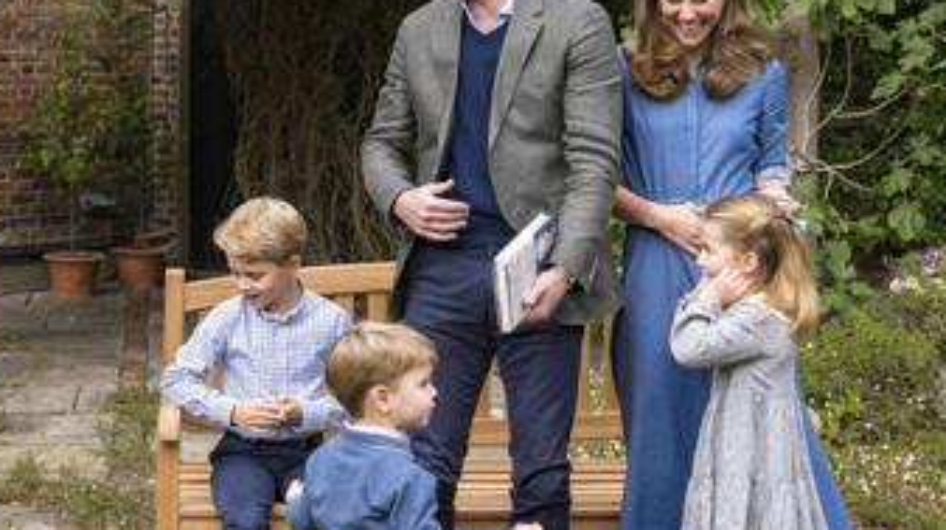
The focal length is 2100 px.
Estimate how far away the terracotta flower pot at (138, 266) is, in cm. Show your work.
Edges: (115, 266), (164, 266)
Actual span ≈ 30.0 cm
Span in pixels = 164 − 115 = 49 px
Depth = focal length × actual span ÷ span in pixels = 2100 × 30.0 ÷ 49 = 1285.7 cm
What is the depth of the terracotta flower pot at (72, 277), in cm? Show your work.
Edges: (43, 261), (102, 261)
Actual span ≈ 36.2 cm
Span in pixels = 102 − 43 = 59 px
Depth = focal length × actual span ÷ span in pixels = 2100 × 36.2 ÷ 59 = 1288.5 cm
